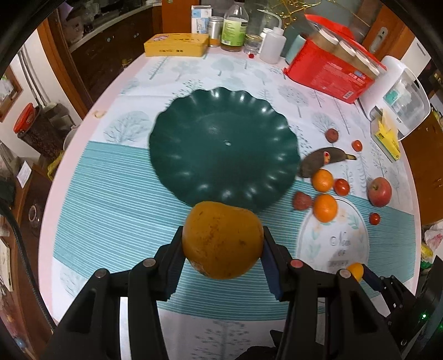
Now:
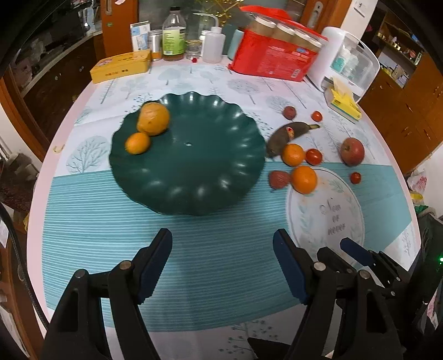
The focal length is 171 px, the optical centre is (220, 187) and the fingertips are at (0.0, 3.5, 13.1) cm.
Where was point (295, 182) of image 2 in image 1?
[316, 207]
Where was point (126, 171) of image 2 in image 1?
[162, 154]
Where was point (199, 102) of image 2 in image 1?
[249, 103]
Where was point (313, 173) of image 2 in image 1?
[334, 204]
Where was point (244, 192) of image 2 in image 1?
[266, 204]
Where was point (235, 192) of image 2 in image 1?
[257, 202]
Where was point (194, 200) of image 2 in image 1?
[217, 200]
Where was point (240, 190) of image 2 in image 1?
[262, 202]
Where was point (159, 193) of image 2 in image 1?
[188, 184]
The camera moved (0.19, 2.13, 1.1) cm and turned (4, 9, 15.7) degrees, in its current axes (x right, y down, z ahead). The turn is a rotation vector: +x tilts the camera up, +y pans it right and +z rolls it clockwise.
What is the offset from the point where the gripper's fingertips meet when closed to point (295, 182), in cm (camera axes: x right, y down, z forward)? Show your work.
Match in image 1: (316, 207)
Lens distortion: large, but it mostly cancels out here
With the camera's turn undone = (316, 207) rotated by (-4, -9, -15.7) degrees = (287, 196)
Shift in y = 196 - 182 = 14 px
Pixels from centre = 196 - 187 = 9 px
Depth = (focal length * move down - pixels from centre * move ahead) / shift = (171 * 2.13 - 9 * 1.1) / 14 = (364.23 - 9.9) / 14 = 354.33 / 14 = 25.3 cm
Right of the camera ~ 11.9 cm
Down from the camera ~ -0.9 cm
From the fingertips = (right, down, depth) - fingertips = (11.9, -0.9, 25.3) - (0.0, 3.5, 13.1) = (11.9, -4.4, 12.2) cm
If I closed now, would that point be between the fingertips? no
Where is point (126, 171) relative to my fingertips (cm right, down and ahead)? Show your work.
Match in image 1: (162, 154)
Lens distortion: too large to triangulate
Depth ~ 21.0 cm
Right of the camera ~ -13.1 cm
Down from the camera ~ -2.3 cm
From the fingertips = (right, down, depth) - fingertips = (-13.1, -2.3, 21.0) - (0.0, 3.5, 13.1) = (-13.1, -5.8, 7.9) cm
If I closed now, would that point be between the fingertips? no
